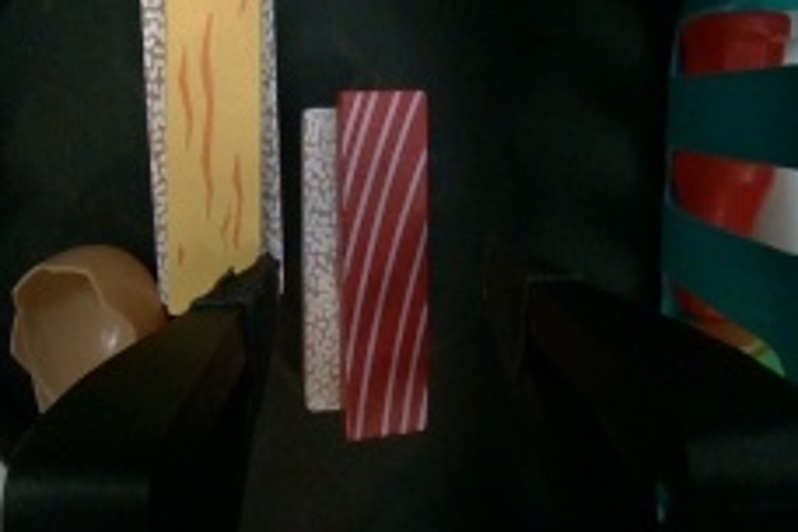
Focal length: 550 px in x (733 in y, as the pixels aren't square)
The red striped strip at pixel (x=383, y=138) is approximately 24 mm in width.
